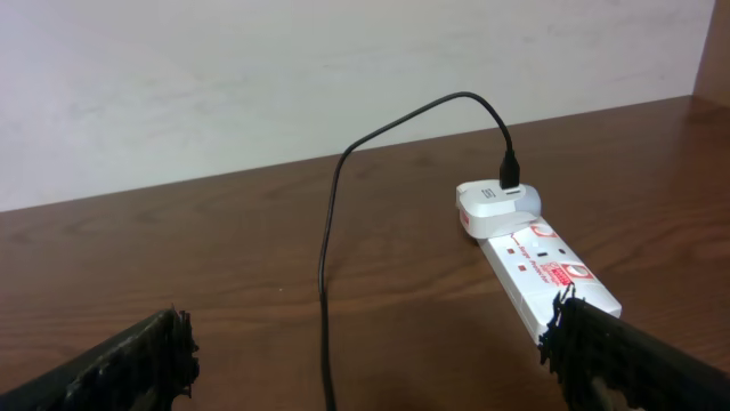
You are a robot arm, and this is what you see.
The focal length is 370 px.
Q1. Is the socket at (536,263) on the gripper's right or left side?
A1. Right

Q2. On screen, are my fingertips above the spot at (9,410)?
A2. Yes

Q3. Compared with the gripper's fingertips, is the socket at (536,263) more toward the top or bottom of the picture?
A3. Top

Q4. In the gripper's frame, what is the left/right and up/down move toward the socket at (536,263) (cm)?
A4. 14.2 cm right; 9.9 cm down

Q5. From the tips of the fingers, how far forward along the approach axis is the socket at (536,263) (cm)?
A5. About 18.4 cm

